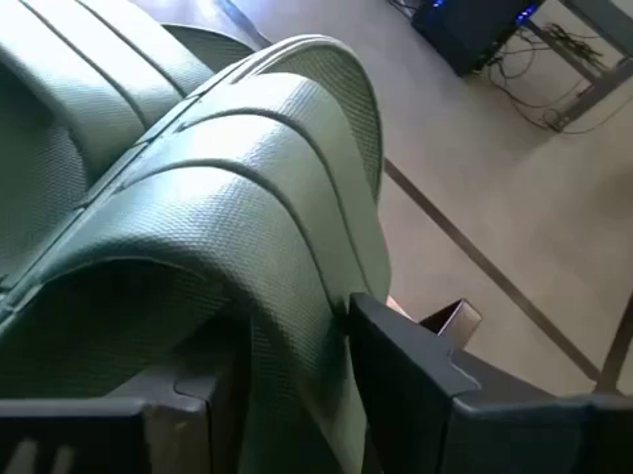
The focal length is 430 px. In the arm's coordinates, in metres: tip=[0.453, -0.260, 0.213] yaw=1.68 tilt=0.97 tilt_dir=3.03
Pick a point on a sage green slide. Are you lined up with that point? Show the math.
Sage green slide: at (230, 198)
Spot straight below the gripper: (307, 310)
Error right in the picture ≈ -0.027 m
Error up in the picture ≈ 0.010 m
Picture right, in the arm's axes = (cos(yaw), sin(yaw)) = (cos(1.68), sin(1.68)) = (-0.109, 0.994)
Picture up, in the arm's axes = (-sin(yaw), cos(yaw)) = (-0.994, -0.109)
Move = error right · picture right + error up · picture up = -0.027 · (-0.109, 0.994) + 0.010 · (-0.994, -0.109) = (-0.007, -0.028) m
New position = tip + move = (0.453, -0.260) + (-0.007, -0.028) = (0.446, -0.288) m
Distance to move = √((-0.007)² + (-0.028)²) = 0.029 m
Lined up (within 0.02 m)? 0.029 ≥ 0.02, so no
